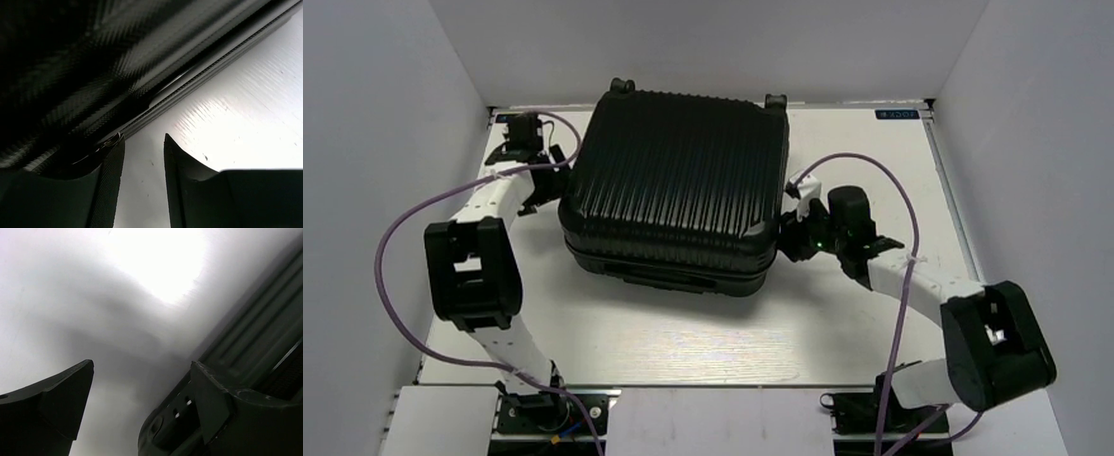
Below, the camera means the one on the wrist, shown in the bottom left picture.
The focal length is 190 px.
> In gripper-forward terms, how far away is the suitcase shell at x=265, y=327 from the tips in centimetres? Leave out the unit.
1.7
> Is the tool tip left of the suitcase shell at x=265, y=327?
Yes.
